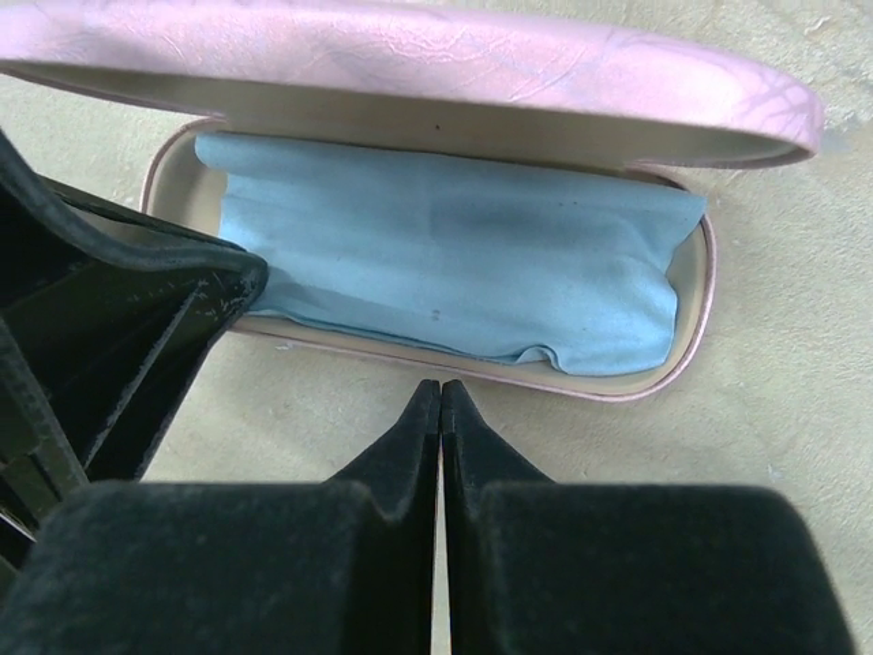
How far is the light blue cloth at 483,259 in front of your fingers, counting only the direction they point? roughly 3.1 cm
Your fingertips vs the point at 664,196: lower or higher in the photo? lower
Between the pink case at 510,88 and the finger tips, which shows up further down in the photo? the finger tips
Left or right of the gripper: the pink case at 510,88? right
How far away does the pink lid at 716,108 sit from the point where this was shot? roughly 7.6 cm
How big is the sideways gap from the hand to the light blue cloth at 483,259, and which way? 1.2 cm to the right
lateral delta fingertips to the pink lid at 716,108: 4.0 cm to the right
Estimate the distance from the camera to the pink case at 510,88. roughly 8.0 cm
